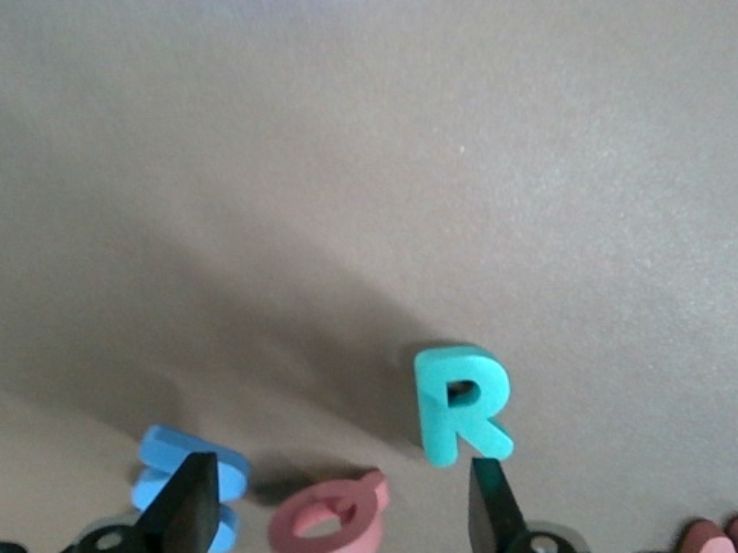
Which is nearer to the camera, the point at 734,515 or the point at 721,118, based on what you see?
the point at 721,118

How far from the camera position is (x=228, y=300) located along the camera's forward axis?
0.16 meters

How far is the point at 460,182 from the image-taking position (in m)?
0.16

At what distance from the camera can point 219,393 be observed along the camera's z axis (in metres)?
0.17

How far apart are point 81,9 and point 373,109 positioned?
74 millimetres

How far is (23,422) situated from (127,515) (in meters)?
0.04

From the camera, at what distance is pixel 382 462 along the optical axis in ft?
0.58

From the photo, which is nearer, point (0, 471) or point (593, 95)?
point (593, 95)

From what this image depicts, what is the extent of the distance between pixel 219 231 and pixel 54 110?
5.0 cm

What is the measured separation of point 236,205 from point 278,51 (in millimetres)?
40

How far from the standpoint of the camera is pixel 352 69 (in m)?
0.15

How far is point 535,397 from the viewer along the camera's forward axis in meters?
0.17

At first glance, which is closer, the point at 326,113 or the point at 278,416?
the point at 326,113

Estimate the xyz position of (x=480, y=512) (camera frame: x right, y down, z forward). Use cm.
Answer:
(2.6, 5.5, 13.8)

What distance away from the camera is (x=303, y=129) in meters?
0.15

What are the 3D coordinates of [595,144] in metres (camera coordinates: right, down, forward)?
(0.059, -0.035, 0.154)

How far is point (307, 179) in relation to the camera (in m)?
0.15
